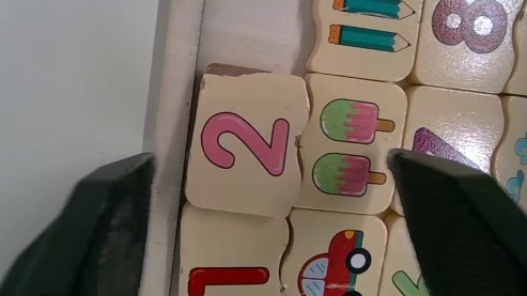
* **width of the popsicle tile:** 2.4 cm
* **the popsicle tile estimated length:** 3.5 cm
